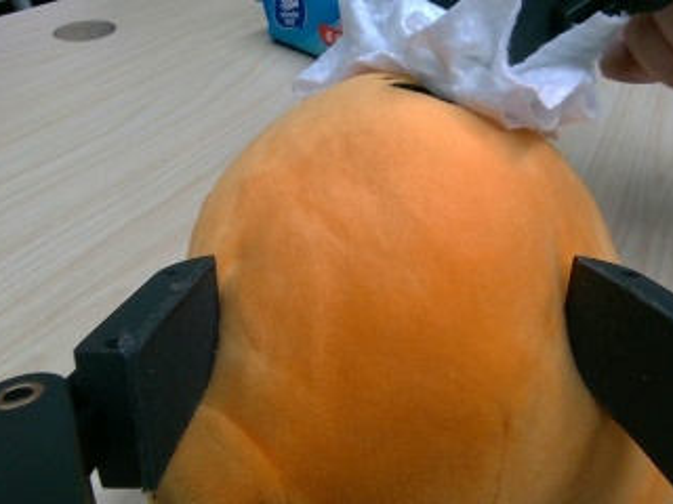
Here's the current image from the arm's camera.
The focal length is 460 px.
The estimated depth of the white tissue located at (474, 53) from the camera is 11.3 cm.
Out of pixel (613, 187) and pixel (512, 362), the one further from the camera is pixel (613, 187).
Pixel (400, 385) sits 8.3 cm from the camera.
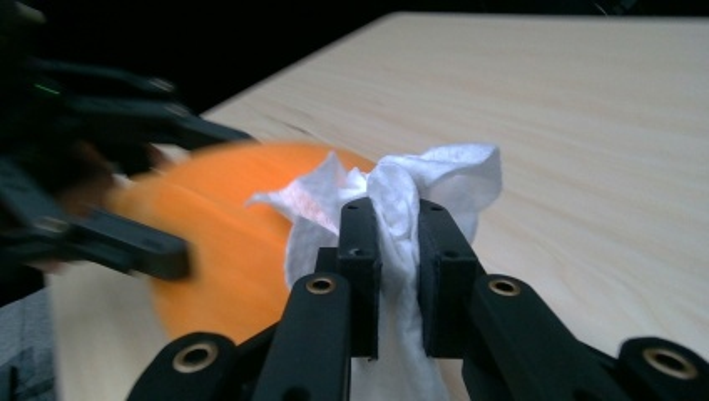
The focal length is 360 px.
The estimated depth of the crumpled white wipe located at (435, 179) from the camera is 9.9 cm.
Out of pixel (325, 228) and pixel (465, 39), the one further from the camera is pixel (465, 39).
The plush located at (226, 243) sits 10.7 cm from the camera.
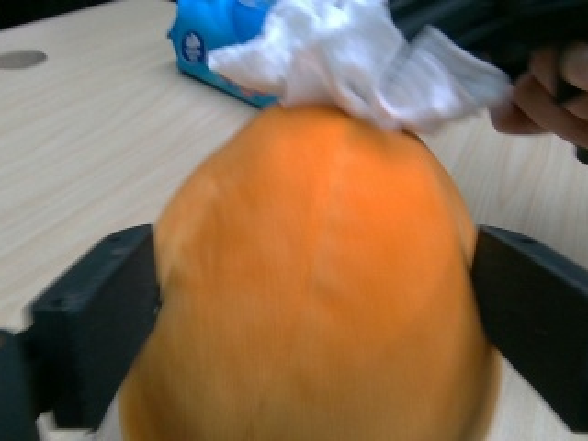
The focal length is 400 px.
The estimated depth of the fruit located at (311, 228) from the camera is 9.9 cm.
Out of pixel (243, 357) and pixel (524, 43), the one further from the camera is pixel (524, 43).
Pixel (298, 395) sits 7.7 cm from the camera.
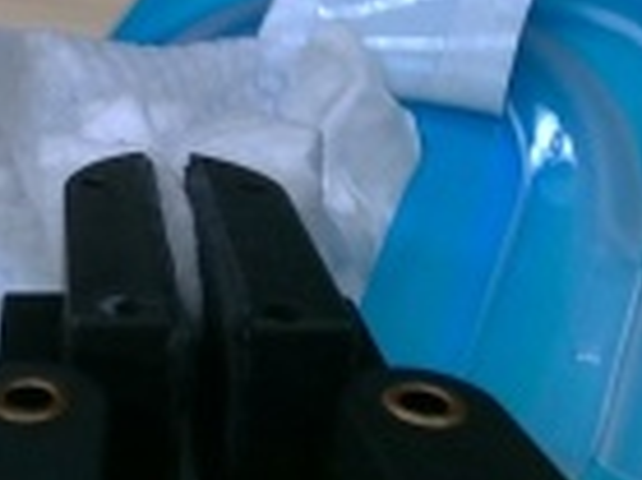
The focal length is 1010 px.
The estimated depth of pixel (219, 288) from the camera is 8.1 cm.
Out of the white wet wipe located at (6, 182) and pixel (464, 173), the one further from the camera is pixel (464, 173).
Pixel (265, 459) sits 7.7 cm from the camera.
